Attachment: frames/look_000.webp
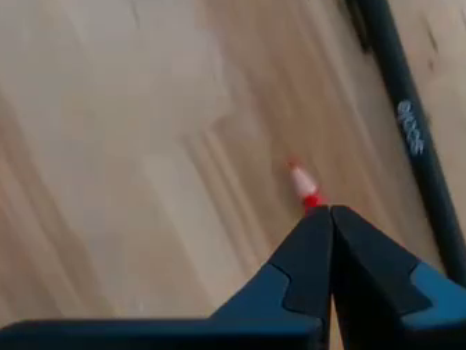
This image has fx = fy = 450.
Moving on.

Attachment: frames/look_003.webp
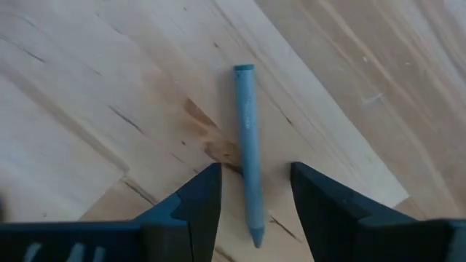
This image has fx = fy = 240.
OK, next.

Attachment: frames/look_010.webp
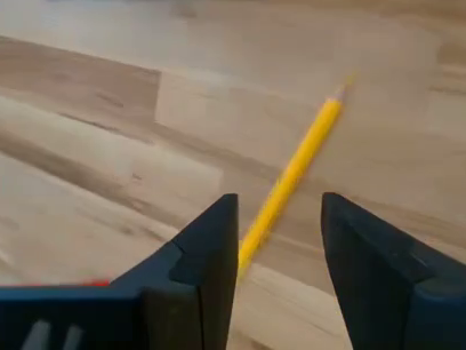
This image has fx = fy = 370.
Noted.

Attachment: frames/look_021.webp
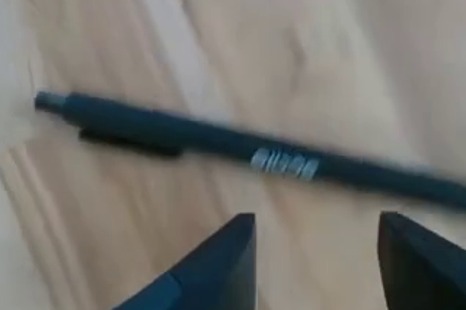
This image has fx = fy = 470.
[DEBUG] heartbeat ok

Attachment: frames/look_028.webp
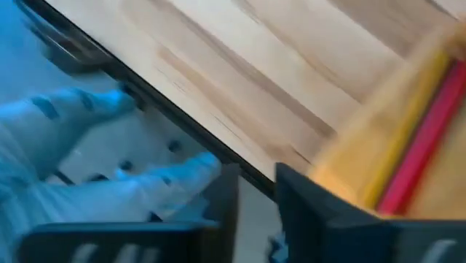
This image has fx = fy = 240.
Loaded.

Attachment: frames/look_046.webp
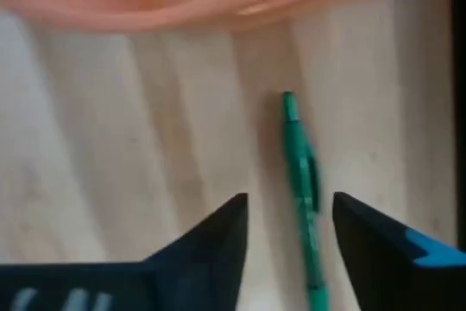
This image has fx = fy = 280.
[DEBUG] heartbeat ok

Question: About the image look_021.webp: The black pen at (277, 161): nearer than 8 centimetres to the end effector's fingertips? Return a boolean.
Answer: true

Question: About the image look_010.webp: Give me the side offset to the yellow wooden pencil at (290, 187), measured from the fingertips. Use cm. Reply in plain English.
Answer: Best guess: 1.0 centimetres to the right.

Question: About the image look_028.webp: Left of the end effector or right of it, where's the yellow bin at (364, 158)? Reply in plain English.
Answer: Easy: right.

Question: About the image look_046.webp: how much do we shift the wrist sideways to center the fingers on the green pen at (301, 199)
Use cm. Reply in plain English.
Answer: My estimate is 0.6 centimetres to the right.

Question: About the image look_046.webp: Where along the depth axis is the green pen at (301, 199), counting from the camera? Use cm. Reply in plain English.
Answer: Roughly 13.9 centimetres from the viewpoint.

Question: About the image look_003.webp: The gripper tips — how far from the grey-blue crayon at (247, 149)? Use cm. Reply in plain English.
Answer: About 1.5 centimetres from the grey-blue crayon at (247, 149).

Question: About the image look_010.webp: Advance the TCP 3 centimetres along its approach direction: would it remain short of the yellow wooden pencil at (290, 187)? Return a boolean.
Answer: true

